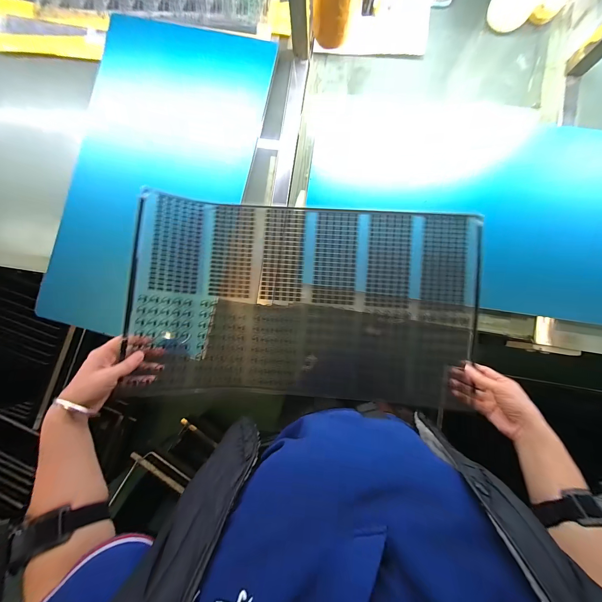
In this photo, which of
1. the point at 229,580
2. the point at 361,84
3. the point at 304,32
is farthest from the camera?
the point at 361,84

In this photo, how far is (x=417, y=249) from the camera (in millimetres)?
481

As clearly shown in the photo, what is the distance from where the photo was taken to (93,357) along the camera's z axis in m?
0.384

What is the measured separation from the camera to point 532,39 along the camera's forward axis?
0.497 metres

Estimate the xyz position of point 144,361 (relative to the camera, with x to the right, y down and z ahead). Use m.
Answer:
(-0.260, 0.102, 0.434)

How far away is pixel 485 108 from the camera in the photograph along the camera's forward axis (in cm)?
52.9

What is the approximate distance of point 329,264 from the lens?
492mm

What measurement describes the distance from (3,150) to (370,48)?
2.558ft

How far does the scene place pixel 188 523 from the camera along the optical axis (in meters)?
0.198

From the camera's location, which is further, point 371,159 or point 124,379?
point 371,159

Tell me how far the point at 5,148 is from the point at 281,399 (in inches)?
35.63

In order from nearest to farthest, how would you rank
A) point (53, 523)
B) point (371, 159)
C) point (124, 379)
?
point (53, 523)
point (124, 379)
point (371, 159)

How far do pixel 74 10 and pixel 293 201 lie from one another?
60.9 centimetres

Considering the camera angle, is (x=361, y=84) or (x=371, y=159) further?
(x=371, y=159)

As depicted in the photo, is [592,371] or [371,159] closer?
[371,159]

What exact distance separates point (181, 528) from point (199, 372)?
29.9 centimetres

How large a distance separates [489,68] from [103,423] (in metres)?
1.585

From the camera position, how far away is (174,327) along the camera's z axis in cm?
46.2

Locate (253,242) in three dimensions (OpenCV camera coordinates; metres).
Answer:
(-0.091, -0.112, 0.501)

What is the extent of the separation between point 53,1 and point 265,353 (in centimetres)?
84.9

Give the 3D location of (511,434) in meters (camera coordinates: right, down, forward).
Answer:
(0.322, 0.205, 0.400)

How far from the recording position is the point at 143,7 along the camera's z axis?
526mm

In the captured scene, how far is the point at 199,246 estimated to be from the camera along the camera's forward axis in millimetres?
494
